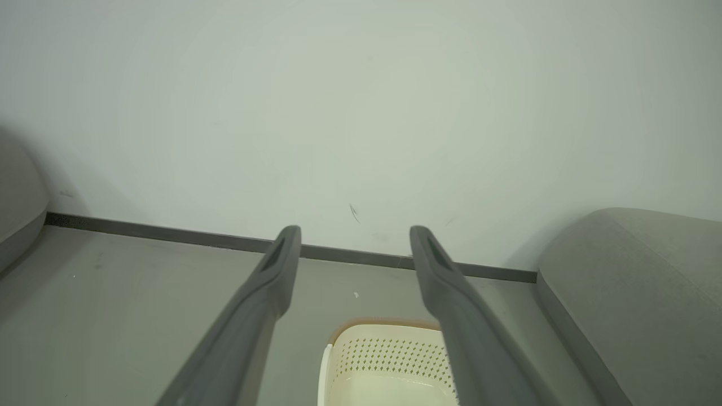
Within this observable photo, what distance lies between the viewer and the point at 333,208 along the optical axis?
0.680 metres

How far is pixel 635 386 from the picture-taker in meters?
0.453

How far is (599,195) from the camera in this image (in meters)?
0.654

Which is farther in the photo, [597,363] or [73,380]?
[597,363]

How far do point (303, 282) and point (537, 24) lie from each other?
702mm

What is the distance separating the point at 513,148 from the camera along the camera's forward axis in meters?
0.589

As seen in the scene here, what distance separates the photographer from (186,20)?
44.6cm

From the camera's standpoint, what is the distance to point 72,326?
0.482 metres

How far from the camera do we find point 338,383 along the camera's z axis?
476mm

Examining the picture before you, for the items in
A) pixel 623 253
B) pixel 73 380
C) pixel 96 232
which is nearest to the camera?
pixel 73 380

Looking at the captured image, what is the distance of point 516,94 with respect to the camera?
523 millimetres

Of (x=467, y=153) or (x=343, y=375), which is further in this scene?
(x=467, y=153)

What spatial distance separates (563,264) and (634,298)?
0.169 m

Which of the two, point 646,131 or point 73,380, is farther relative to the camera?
point 646,131

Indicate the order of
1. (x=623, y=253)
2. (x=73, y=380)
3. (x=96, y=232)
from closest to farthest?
(x=73, y=380) < (x=623, y=253) < (x=96, y=232)

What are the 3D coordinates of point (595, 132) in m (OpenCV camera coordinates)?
(0.495, -0.137, 0.563)

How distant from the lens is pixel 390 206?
678 mm

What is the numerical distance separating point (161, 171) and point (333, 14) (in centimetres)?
49.9

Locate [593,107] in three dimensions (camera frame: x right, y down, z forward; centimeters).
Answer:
(46.7, -18.0, 53.3)

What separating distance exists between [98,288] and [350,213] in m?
0.562

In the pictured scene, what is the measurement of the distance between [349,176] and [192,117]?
13.46 inches

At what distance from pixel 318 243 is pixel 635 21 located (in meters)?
0.795

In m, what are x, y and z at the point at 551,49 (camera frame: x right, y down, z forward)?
(0.342, -0.262, 0.476)
